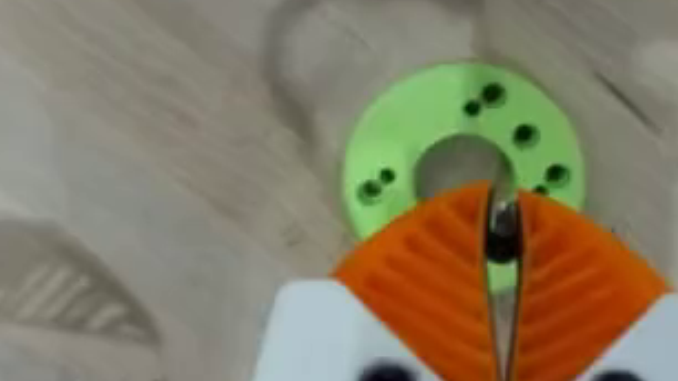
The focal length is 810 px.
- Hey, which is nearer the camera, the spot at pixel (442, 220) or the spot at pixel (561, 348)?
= spot at pixel (561, 348)
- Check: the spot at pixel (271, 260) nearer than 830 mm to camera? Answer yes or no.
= Yes.
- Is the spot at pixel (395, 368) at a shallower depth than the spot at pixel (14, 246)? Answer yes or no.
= Yes.
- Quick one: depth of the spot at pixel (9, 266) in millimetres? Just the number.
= 349
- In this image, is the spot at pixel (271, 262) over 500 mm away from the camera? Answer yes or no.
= No.
